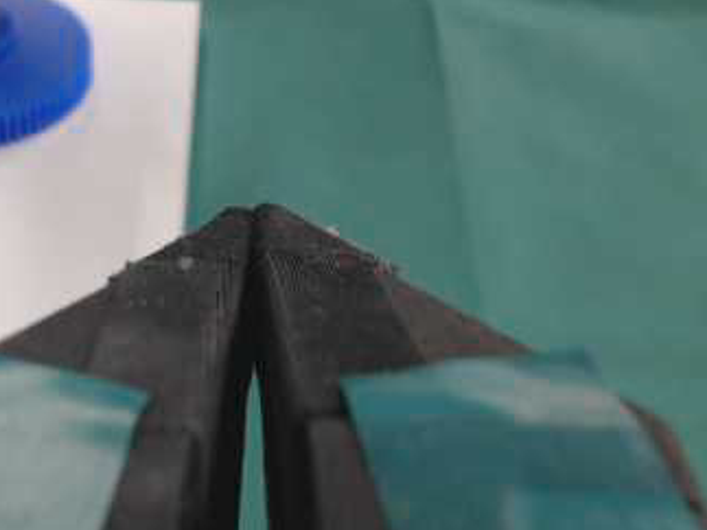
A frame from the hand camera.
Need to know the nearer one: the point at <679, 397> or the point at <462, 134>. -> The point at <679, 397>.
So how far away from us is the point at <31, 143> in this picture? -> Approximately 54.7 cm.
i need the depth for the point at <414, 134> -> Approximately 58.5 cm.
Estimate the camera's range to the point at <16, 382>. -> Approximately 8.6 cm.
What's the range from the camera to the point at <44, 47>? -> Approximately 57.4 cm.
What's the distance between the point at <414, 134> and the point at <31, 143>? -> Approximately 15.8 cm.
